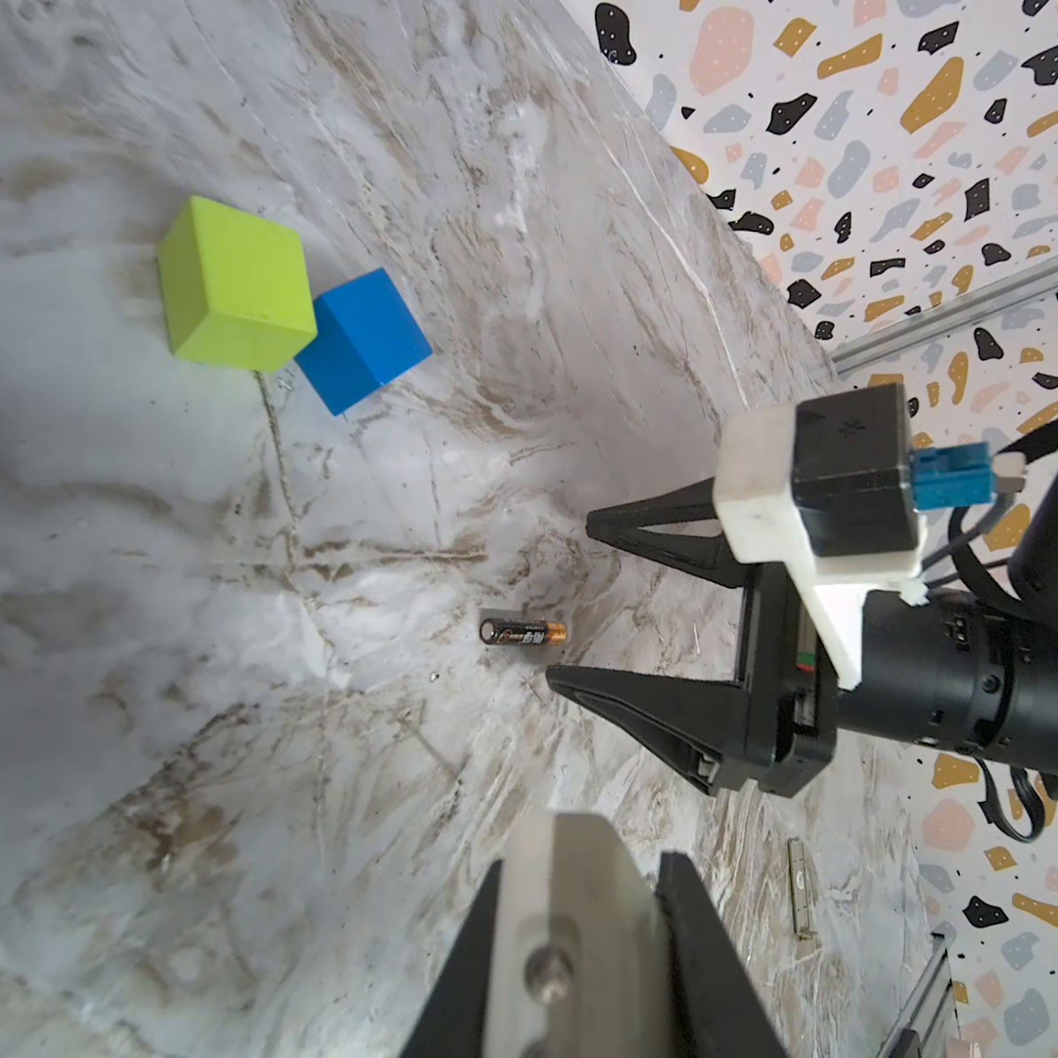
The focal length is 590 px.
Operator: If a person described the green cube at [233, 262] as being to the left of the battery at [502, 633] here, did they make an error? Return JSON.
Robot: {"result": "no"}
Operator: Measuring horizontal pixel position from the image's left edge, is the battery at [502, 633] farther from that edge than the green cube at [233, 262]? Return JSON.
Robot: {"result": "yes"}
